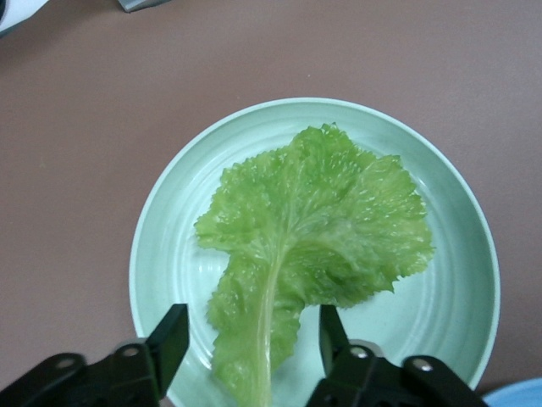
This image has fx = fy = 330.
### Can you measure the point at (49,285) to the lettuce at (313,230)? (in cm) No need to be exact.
My estimate is 16 centimeters.

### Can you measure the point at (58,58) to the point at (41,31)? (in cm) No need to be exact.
My estimate is 3 centimeters.

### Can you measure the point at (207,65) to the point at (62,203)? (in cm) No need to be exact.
My estimate is 14 centimeters.

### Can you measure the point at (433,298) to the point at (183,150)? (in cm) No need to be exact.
My estimate is 17 centimeters.

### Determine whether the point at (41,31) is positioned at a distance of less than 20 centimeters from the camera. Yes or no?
no

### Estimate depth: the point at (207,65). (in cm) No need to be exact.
It's about 24 centimeters away.

